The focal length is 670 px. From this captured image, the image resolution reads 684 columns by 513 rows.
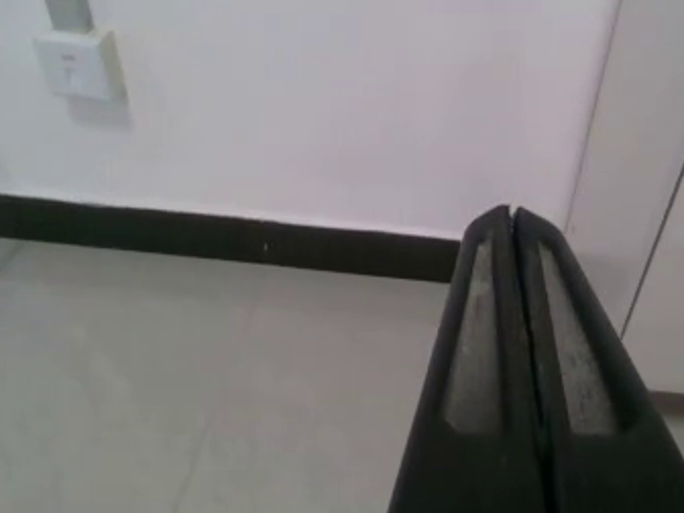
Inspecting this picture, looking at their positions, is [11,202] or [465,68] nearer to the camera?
[465,68]

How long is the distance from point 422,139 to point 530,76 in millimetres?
116

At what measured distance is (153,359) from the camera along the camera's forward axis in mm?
653

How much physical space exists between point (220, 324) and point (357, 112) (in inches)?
9.70

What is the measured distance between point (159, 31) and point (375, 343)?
0.34m

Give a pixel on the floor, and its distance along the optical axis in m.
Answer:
[176,434], 0.599 m

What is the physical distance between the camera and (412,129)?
2.022ft

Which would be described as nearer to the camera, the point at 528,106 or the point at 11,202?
the point at 528,106

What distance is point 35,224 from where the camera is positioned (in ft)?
2.43

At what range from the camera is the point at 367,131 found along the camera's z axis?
2.053 feet

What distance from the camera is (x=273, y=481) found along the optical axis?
56.5 centimetres

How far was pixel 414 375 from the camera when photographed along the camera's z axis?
0.63 meters

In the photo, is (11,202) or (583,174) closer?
(583,174)

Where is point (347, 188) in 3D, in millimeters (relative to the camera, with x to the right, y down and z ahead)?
(6, -68, 666)

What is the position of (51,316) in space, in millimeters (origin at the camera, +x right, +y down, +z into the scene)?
(-276, 58, 691)

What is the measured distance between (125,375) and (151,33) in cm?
30.6

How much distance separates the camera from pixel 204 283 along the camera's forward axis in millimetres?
714

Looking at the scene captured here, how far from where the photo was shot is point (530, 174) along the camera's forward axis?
623 mm
